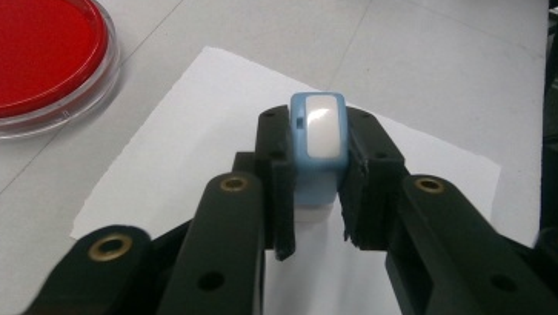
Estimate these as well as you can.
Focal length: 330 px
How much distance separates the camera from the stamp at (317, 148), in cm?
about 9.7 cm

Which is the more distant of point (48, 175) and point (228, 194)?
point (48, 175)

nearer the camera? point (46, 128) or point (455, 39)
point (46, 128)

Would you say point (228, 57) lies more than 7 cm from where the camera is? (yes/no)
yes

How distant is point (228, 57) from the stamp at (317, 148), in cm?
about 9.0 cm

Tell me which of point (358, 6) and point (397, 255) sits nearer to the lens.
point (397, 255)

